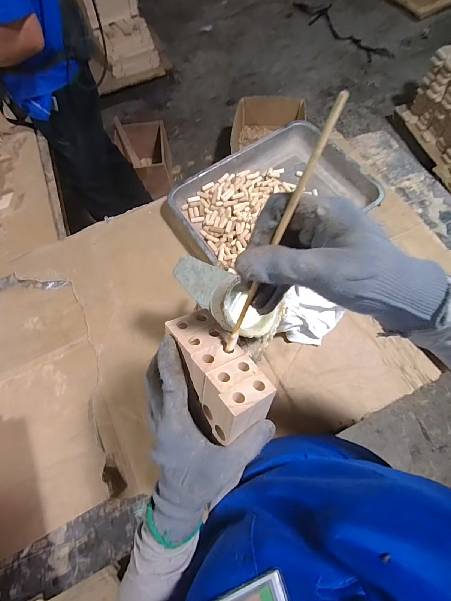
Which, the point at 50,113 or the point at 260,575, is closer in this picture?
the point at 260,575

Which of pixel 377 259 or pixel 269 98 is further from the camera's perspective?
pixel 269 98

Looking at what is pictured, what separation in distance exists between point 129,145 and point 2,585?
167.9 centimetres

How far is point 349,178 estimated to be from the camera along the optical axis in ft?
2.139

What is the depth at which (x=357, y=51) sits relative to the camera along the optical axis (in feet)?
6.448

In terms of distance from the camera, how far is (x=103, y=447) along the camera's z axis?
0.491m

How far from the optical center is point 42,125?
886mm

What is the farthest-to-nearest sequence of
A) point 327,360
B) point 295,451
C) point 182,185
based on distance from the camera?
point 182,185 > point 327,360 > point 295,451

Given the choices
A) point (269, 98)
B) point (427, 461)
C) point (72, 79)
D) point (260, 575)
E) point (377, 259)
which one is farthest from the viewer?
point (269, 98)

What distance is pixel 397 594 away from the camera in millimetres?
175

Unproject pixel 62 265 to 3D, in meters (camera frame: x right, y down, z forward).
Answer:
(-0.349, -0.076, 0.625)

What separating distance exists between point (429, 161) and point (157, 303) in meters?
1.769

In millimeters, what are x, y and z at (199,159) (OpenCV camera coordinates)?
(-151, -826, 1716)

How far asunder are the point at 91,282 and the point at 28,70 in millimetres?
601

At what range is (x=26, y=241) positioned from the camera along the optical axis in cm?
75.3

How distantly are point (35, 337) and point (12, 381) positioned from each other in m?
0.087

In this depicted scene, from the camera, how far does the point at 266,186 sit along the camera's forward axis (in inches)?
25.99

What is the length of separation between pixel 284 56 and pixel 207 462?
8.947 ft

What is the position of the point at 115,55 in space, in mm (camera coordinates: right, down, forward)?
(-646, -1441, 1717)

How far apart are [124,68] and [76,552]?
2264 mm

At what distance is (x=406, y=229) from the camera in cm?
62.1

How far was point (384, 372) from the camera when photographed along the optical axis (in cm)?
52.9

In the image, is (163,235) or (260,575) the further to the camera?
(163,235)
